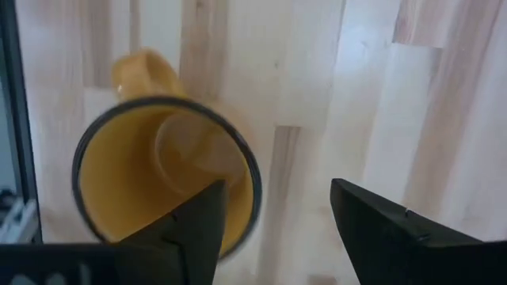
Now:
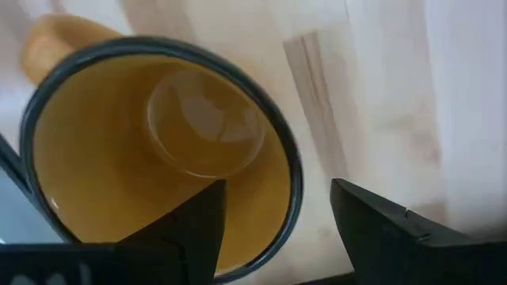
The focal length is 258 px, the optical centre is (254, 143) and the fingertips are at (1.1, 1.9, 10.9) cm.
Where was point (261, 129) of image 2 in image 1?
[239, 169]
